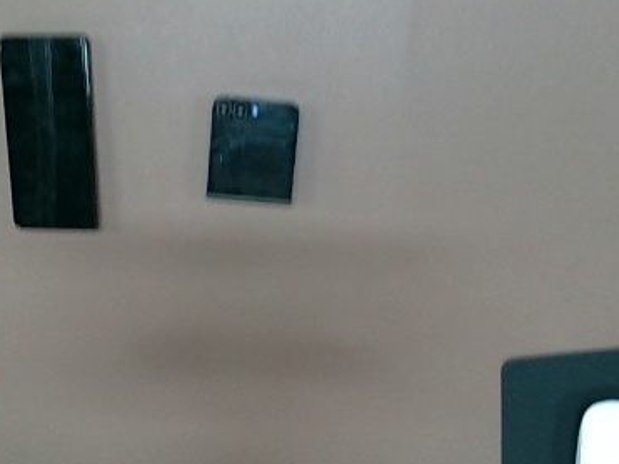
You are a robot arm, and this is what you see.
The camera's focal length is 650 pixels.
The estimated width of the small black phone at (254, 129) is 7 cm.
